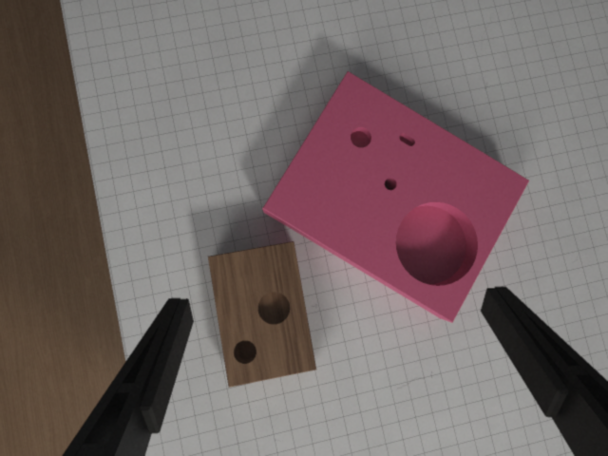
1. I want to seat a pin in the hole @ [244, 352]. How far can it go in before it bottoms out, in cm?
1
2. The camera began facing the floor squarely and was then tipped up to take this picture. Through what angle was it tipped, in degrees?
6
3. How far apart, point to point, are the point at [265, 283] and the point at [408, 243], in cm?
9
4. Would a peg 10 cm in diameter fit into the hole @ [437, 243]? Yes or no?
no
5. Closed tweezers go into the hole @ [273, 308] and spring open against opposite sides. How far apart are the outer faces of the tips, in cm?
2
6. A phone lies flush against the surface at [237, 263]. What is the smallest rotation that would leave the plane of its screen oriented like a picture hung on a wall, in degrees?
90
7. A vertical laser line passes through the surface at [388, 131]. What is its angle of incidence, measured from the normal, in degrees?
0
